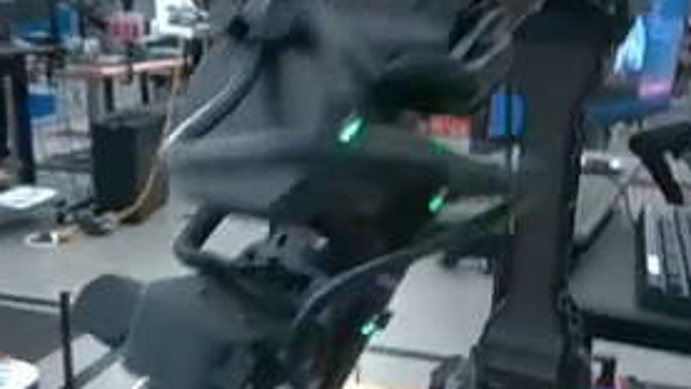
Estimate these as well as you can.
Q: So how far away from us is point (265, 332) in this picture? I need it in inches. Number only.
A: 10.7
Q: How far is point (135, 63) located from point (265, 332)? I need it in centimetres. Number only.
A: 497.0
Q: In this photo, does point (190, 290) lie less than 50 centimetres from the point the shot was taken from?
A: yes
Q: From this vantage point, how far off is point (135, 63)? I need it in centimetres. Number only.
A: 501.1
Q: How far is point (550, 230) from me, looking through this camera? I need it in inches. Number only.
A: 23.8
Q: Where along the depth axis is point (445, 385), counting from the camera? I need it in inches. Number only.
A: 32.2
